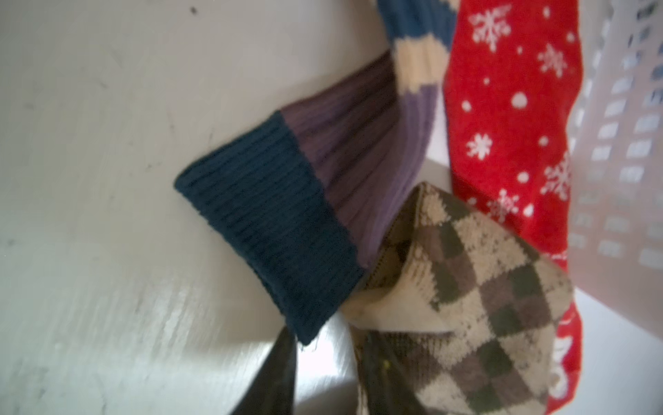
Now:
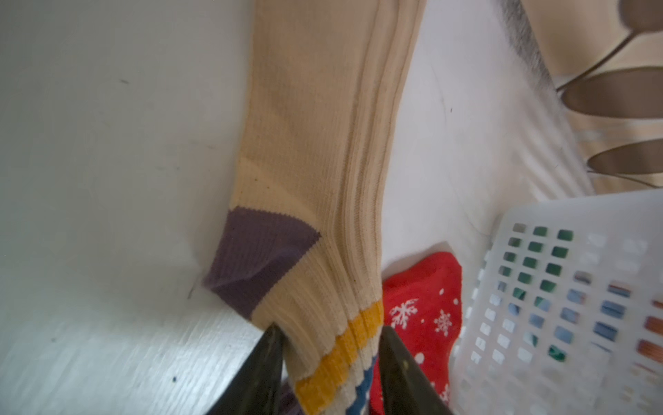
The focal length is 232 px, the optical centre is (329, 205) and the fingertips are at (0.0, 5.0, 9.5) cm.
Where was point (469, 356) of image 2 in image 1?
[596, 132]
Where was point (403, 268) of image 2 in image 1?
out of view
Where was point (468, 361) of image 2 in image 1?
[595, 141]
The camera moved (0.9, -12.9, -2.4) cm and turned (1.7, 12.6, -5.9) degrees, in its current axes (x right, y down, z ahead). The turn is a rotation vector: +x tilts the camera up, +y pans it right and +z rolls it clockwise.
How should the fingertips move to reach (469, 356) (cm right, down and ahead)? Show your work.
Same point in image 1: (596, 132)
Lens distortion: small
Without the rotation = (596, 132) rotated by (-1.7, -12.6, 5.9) degrees = (503, 172)
Disparity in y = 172 - 356 = -184 px
Pixels from centre = 172 - 205 = -33 px
Depth = (focal length * move down - pixels from centre * move ahead) / disparity = (232 * (-12.9) - (-33) * (-2.4)) / (-184) = (-2992.8 - 79.2) / (-184) = -3072 / (-184) = 16.7 cm
Right of the camera: about 10.1 cm
Down from the camera: about 10.2 cm
From the fingertips = (right, down, depth) - fingertips = (10.1, 10.2, 16.7) - (0.0, 5.0, 9.5) = (10.1, 5.2, 7.2) cm
Would the fingertips close on that exact spot? no
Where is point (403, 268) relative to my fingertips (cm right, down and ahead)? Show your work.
Same point in image 1: out of view, so can't triangulate
Depth by eye: about 14.6 cm
Right of the camera: about 4.7 cm
Down from the camera: about 3.7 cm
From the fingertips = (right, down, depth) - fingertips = (4.7, 3.7, 14.6) - (0.0, 5.0, 9.5) = (4.7, -1.3, 5.1) cm
Would the fingertips close on that exact spot? no
